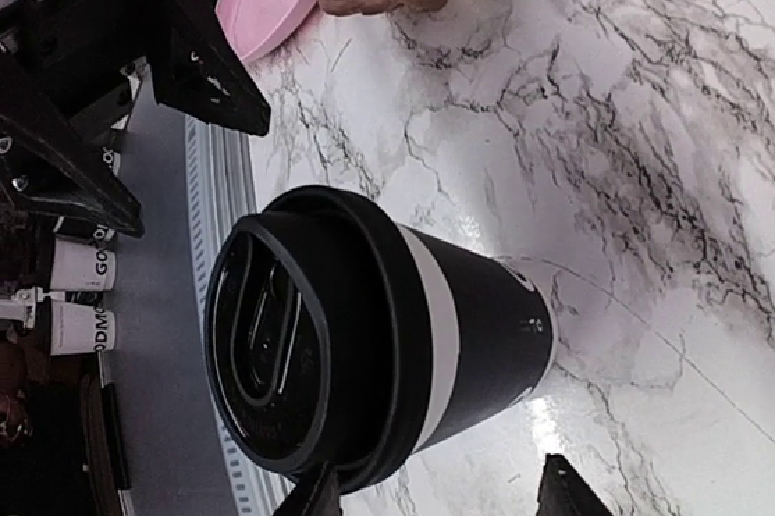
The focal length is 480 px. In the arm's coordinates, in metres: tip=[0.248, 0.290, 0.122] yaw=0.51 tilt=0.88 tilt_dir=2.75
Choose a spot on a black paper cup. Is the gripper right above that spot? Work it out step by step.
Black paper cup: pixel (366, 338)
Spot straight below the gripper: (600, 408)
Offset right in the picture ≈ -0.014 m
Offset up in the picture ≈ 0.032 m
Picture right, in the arm's axes = (cos(yaw), sin(yaw)) = (cos(0.51), sin(0.51)) = (0.873, 0.488)
Picture up, in the arm's axes = (-sin(yaw), cos(yaw)) = (-0.488, 0.873)
Move = offset right × picture right + offset up × picture up = -0.014 × (0.873, 0.488) + 0.032 × (-0.488, 0.873) = (-0.028, 0.021) m
Goal = tip + move = (0.248, 0.290) + (-0.028, 0.021) = (0.220, 0.311) m
Distance to move = √((-0.028)² + 0.021²) = 0.035 m
Lined up (within 0.02 m)? 0.035 ≥ 0.02, so no
